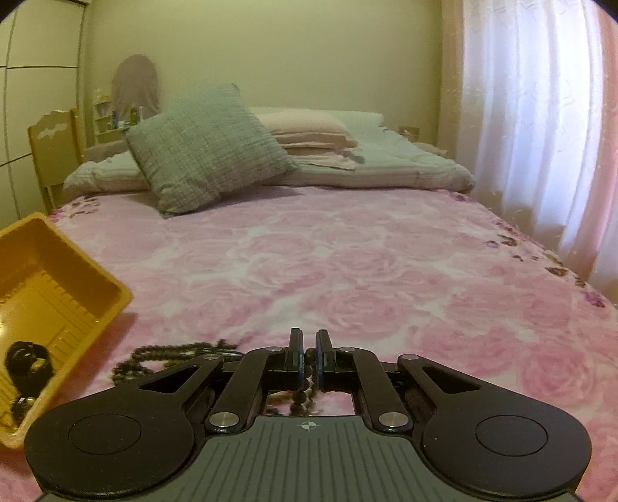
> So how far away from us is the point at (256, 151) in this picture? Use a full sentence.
The range from the camera to the point at (256, 151) is 73.0 cm.
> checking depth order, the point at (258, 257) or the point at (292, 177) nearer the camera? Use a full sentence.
Looking at the point at (258, 257) and the point at (292, 177), the camera sits closer to the point at (258, 257).
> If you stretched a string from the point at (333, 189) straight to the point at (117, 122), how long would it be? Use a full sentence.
Taking depth into account, the point at (333, 189) and the point at (117, 122) are 192.8 cm apart.
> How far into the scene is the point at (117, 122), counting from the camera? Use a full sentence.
The distance between the lens and the point at (117, 122) is 165.0 cm.
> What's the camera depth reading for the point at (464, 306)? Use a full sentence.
Measured from the camera, the point at (464, 306) is 37.6 cm away.
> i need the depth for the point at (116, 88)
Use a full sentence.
The point at (116, 88) is at a depth of 152.6 cm.
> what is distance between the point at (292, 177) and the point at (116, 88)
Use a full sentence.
From the point at (292, 177) to the point at (116, 88) it is 192.6 cm.
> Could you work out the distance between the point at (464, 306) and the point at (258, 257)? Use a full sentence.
A straight line from the point at (464, 306) to the point at (258, 257) would be 34.7 cm long.
